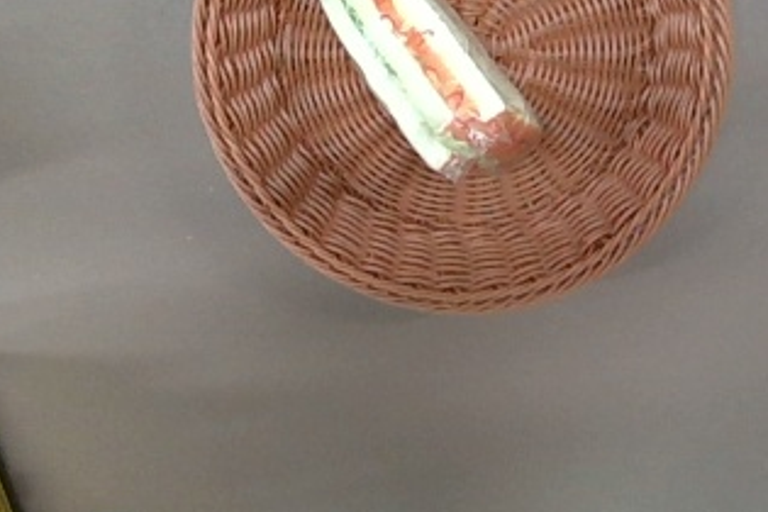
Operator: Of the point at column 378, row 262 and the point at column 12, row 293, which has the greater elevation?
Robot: The point at column 378, row 262 is higher.
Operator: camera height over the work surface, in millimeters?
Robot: The camera is at 574 millimetres.
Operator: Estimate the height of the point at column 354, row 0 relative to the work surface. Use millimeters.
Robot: It's 53 millimetres up.
